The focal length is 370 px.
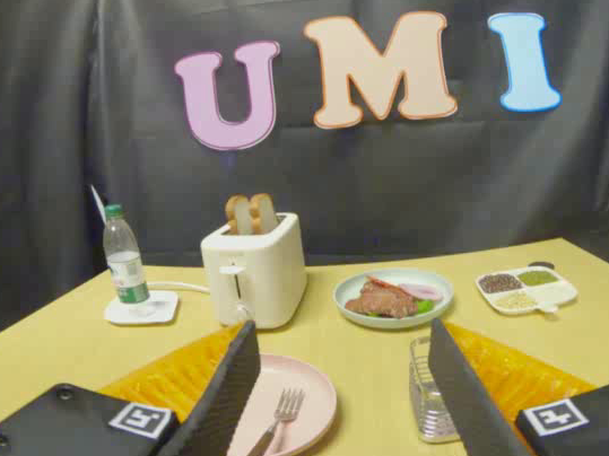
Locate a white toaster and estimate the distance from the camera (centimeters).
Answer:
(254,270), 55.1 centimeters

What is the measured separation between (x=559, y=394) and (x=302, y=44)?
930mm

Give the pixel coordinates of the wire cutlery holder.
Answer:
(427, 394)

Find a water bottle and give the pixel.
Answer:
(122, 260)

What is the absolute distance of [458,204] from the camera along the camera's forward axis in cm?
85.6

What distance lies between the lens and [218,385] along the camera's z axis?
0.10 meters

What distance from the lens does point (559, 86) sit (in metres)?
0.69

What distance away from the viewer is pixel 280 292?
0.58 meters

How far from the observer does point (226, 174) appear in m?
0.95

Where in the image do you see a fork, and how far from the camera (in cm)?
[270,433], 33.7 cm

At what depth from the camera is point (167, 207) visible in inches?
39.57

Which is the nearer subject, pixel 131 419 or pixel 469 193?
pixel 131 419

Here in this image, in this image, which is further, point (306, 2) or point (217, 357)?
point (306, 2)

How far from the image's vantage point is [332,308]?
641 mm

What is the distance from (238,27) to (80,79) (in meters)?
0.52

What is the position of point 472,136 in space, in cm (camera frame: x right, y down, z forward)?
(40.2, -24.7, 79.5)

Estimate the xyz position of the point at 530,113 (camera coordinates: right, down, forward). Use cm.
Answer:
(54.8, -31.0, 73.9)

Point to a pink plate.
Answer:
(313, 403)

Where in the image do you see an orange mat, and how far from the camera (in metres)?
(521, 383), 0.089 metres

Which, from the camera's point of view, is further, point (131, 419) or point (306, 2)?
point (306, 2)

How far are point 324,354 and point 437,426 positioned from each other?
24.4cm

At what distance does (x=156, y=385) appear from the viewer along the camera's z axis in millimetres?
99

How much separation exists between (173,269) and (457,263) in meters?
0.67
